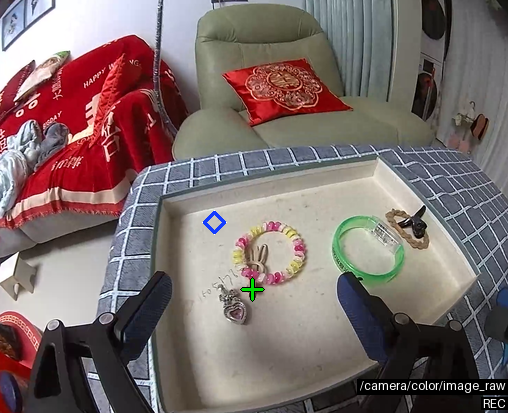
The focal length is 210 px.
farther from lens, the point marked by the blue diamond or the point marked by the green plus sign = The point marked by the blue diamond
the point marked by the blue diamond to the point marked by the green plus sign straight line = 9 cm
